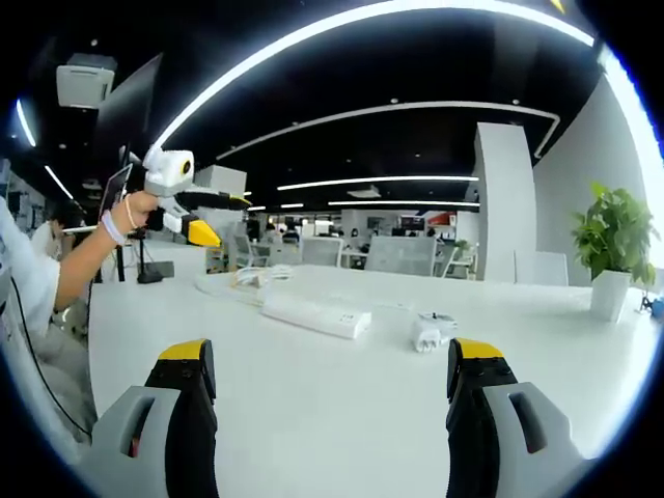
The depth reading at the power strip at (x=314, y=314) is 375 mm.
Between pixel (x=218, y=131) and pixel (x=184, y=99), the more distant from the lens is pixel (x=218, y=131).
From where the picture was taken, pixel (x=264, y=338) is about 319 mm away.
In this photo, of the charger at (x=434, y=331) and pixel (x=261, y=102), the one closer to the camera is the charger at (x=434, y=331).
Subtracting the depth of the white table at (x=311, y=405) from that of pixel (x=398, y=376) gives 50 mm.
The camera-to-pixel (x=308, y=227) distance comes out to 5063 mm.
